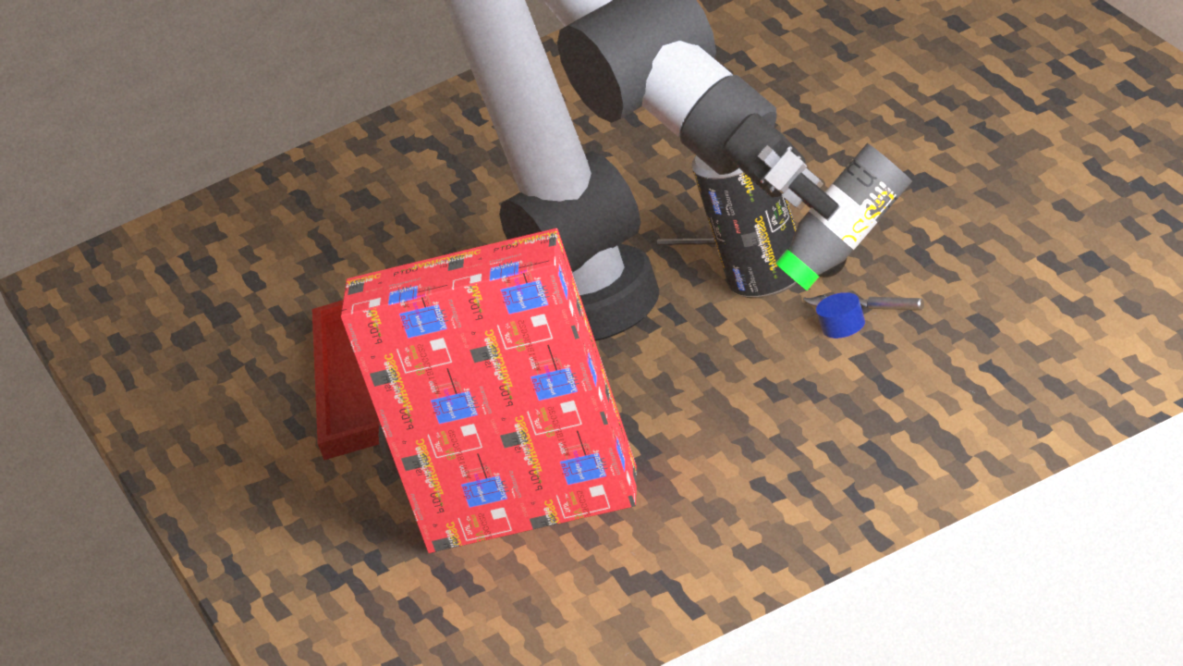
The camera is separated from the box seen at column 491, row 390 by 2.89 m.
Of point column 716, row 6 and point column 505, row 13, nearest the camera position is point column 505, row 13.
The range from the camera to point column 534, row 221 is 3.11 m.
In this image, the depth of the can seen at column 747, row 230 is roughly 3.11 m.
